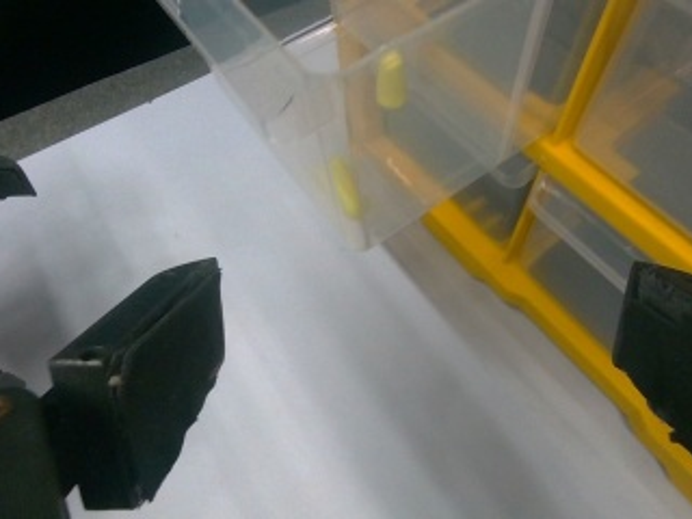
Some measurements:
please estimate depth for pixel (619, 81)
Use inches. Spell it out.

six inches

Which one is farther, camera-wise: pixel (5, 286) or pixel (474, 219)?

pixel (5, 286)

Now find how far pixel (474, 219) is from pixel (5, 286). Use inches. Spell it out.

twelve inches

Which is closer: pixel (163, 254), pixel (643, 496)?

pixel (643, 496)

camera to pixel (613, 474) distance pls
Use inches. Spell it out.

nine inches

What depth would a depth sensor at the camera report for pixel (59, 297)? Use inches. Spell it out.

twelve inches

Calculate the distance from pixel (619, 81) to pixel (613, 474). Use inches. Spell it out.

seven inches

